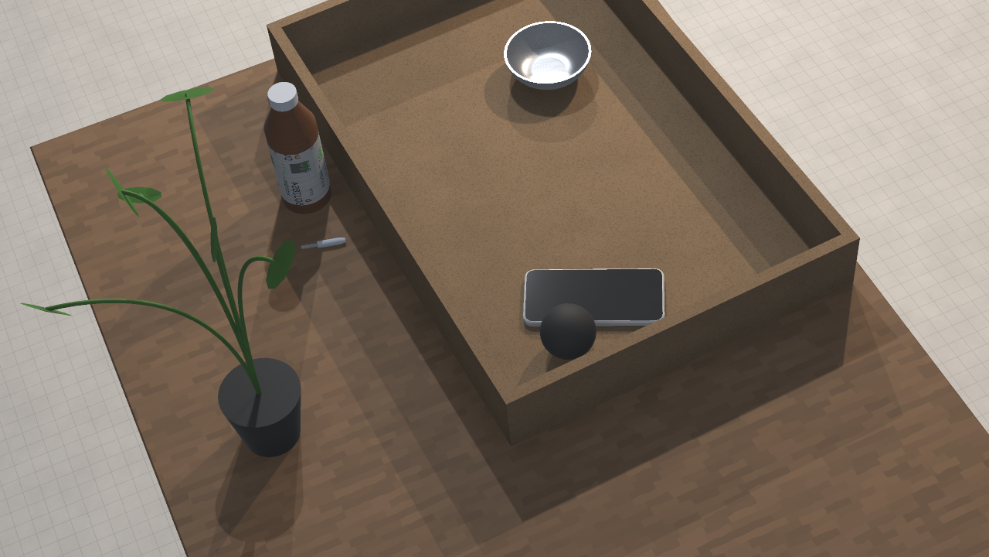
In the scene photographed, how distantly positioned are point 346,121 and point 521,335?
1.211ft

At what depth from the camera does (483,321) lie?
5.859ft

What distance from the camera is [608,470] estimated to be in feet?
5.476

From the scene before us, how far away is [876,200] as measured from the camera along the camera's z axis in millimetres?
2762

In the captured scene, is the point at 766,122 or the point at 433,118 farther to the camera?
the point at 766,122

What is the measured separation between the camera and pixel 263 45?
308.1cm

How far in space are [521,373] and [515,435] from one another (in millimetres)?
83

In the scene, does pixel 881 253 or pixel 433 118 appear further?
pixel 881 253

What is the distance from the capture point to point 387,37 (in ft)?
6.736

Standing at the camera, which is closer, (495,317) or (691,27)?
(495,317)

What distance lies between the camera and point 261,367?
1.684 metres

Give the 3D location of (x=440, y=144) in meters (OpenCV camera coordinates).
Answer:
(-0.061, -0.151, 1.942)

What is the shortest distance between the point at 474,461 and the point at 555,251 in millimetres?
270

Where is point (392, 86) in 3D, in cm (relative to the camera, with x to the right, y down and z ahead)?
(-11.9, -22.3, 200.3)

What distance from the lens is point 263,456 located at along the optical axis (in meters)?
1.706

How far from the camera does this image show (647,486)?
5.429 feet

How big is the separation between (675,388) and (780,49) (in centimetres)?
139.5
